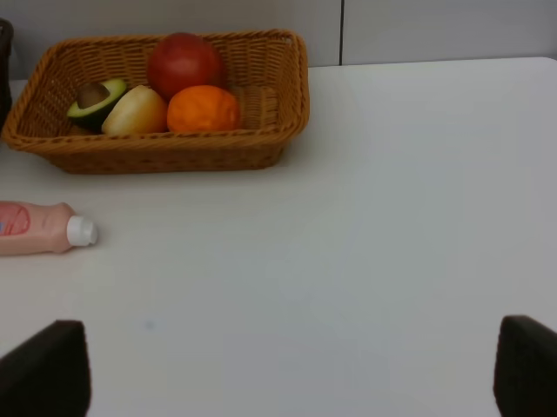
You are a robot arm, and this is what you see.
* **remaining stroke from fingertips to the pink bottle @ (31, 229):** 318mm
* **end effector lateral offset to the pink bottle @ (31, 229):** Left 215mm
